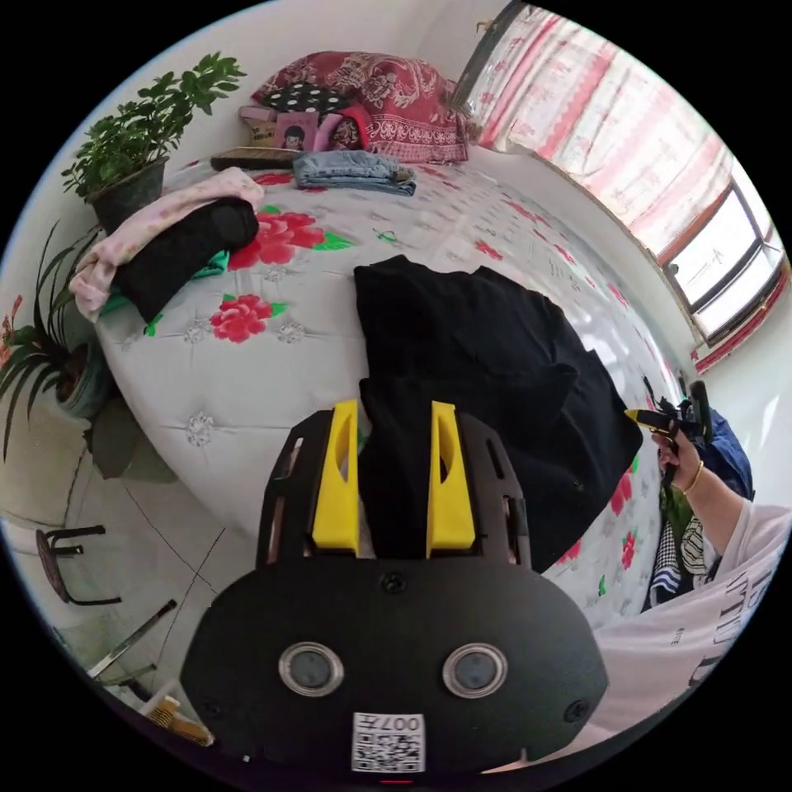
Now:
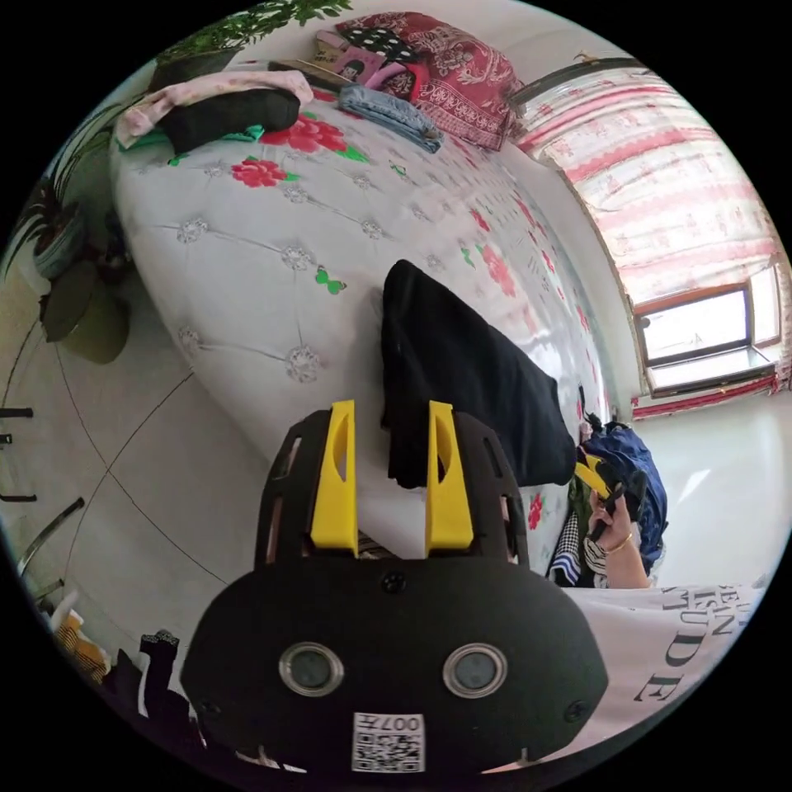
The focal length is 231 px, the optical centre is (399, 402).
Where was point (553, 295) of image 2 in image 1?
[585, 289]
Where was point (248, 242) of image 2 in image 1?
[263, 424]
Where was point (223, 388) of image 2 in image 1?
hidden
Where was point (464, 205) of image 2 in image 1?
[467, 240]
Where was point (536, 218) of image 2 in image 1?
[533, 211]
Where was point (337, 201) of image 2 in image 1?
[338, 318]
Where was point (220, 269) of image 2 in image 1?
[248, 467]
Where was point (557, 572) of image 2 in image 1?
[657, 589]
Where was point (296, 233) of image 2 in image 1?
[309, 388]
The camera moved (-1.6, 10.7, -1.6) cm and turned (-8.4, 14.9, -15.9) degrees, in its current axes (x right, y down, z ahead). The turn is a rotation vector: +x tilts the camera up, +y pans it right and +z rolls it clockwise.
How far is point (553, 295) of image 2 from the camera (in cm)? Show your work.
Same point in image 1: (585, 289)
Lens distortion: too large to triangulate
Depth ≈ 77.1 cm
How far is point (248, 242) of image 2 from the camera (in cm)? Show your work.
Same point in image 1: (263, 424)
Lens distortion: too large to triangulate
Depth ≈ 16.0 cm
